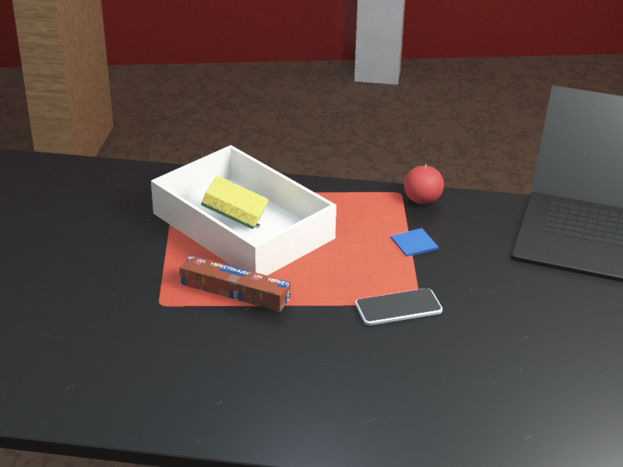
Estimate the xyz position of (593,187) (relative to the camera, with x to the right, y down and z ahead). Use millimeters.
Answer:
(558, -92, 2212)

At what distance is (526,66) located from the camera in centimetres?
459.3

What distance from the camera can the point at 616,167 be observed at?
2199mm

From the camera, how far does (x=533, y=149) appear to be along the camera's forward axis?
4.03 metres

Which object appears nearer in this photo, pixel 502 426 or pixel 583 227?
pixel 502 426

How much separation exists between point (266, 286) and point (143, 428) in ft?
1.18

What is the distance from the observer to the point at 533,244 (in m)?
2.09

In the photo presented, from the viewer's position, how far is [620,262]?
2047 mm

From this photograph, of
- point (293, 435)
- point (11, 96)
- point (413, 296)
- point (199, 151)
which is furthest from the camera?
point (11, 96)

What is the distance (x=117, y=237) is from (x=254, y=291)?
33.7cm

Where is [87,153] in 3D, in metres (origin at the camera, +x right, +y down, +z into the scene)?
(-0.770, -0.275, 3.851)

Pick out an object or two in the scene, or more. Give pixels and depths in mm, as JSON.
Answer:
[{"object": "phone", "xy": [398, 307], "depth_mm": 1934}, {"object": "tile", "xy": [414, 242], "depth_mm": 2100}]

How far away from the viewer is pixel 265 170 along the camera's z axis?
218.8 centimetres

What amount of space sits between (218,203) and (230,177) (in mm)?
182

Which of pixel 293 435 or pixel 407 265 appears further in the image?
pixel 407 265

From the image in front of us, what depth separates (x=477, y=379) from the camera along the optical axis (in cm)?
179.7

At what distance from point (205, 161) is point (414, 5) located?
2.50 metres

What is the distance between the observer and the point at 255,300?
193.8 cm
